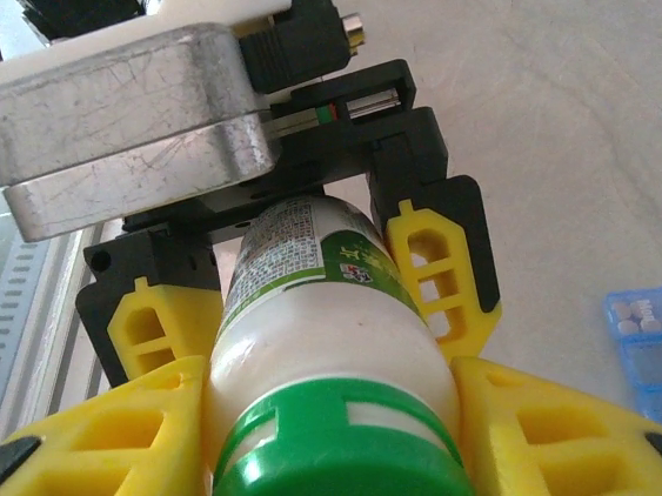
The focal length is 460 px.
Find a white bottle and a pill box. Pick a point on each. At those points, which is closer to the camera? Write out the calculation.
White bottle: pixel (327, 349), depth ≈ 7.3 cm
Pill box: pixel (640, 314), depth ≈ 27.8 cm
Comparison: 7.3 < 27.8
Answer: white bottle
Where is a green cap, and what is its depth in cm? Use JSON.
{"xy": [319, 454], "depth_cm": 5.3}
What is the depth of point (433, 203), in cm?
12.5
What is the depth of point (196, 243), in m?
0.172
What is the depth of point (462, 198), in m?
0.125
